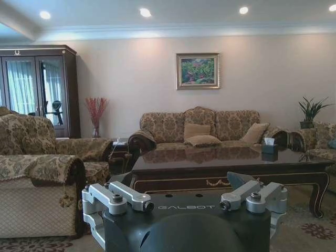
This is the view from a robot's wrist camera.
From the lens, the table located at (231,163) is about 177 centimeters away.
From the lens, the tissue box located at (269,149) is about 208 centimeters away.
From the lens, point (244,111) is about 360 centimeters away.
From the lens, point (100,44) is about 371 centimeters away.
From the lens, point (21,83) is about 336 centimeters away.
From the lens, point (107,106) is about 379 centimeters away.
